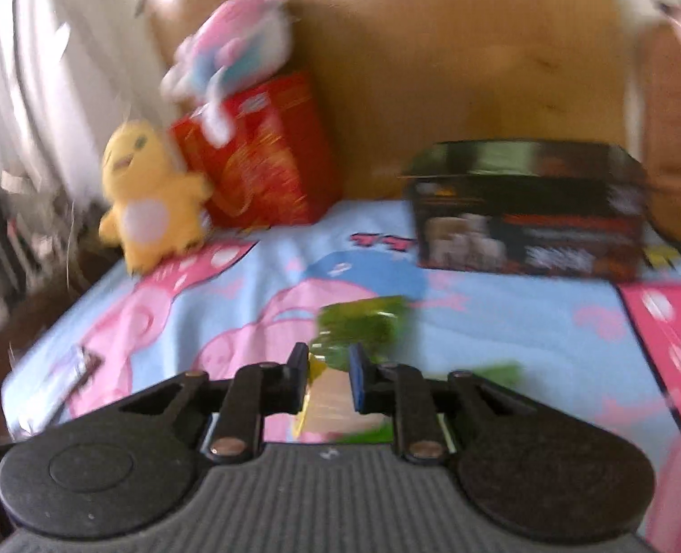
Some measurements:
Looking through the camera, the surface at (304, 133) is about 40.6 cm away.
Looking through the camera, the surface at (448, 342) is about 20.5 cm away.
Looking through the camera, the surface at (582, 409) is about 13.2 cm away.
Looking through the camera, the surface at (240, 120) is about 37.2 cm away.
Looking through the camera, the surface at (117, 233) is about 42.6 cm away.
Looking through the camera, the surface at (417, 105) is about 37.8 cm away.
